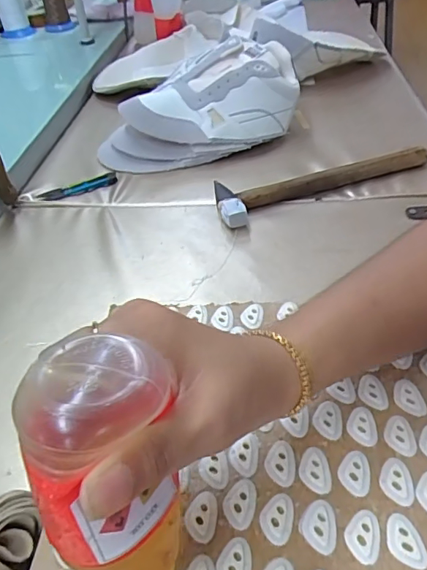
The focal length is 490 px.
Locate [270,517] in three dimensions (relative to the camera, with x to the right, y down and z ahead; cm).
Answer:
(3.0, 12.3, 26.3)

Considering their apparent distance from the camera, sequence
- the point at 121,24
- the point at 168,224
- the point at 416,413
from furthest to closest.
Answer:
the point at 121,24 > the point at 168,224 > the point at 416,413

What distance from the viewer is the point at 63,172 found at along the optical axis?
62.0 centimetres

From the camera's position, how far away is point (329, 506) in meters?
0.27

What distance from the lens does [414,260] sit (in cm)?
29.2

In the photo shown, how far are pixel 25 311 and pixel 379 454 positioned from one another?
30.6cm

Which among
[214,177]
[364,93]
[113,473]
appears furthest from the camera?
[364,93]

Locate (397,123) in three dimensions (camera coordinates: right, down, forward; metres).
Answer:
(0.242, -0.212, 0.638)

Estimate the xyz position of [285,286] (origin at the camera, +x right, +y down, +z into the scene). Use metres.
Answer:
(0.064, 0.001, 0.435)

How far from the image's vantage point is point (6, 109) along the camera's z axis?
1.16m

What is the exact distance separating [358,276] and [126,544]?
0.19 meters

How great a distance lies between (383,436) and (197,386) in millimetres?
159

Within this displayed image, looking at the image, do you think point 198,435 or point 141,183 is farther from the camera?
point 141,183

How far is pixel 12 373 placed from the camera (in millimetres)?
379

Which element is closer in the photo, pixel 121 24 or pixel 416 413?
pixel 416 413

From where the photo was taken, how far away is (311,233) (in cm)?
49.2

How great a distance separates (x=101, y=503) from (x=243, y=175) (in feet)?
1.63

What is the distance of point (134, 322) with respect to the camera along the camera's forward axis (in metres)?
0.20

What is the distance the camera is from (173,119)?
593mm

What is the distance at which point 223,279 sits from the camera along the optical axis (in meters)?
0.45

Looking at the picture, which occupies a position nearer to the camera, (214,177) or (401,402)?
(401,402)

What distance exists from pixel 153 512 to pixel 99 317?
25.6 centimetres

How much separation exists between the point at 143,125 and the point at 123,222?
5.68 inches
